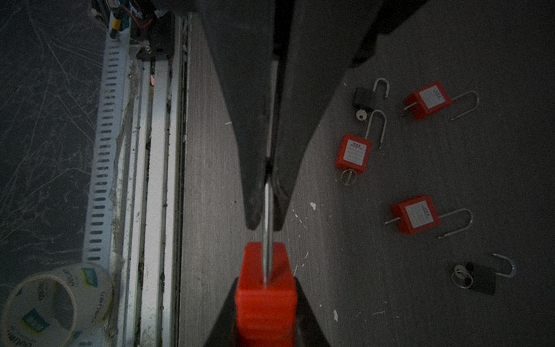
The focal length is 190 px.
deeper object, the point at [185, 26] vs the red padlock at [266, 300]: point at [185, 26]
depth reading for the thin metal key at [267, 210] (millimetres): 72
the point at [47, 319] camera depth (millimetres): 247
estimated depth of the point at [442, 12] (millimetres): 339
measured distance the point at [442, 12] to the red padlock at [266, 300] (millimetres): 512
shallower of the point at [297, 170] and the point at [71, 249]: point at [297, 170]
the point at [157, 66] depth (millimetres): 330
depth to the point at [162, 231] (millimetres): 284
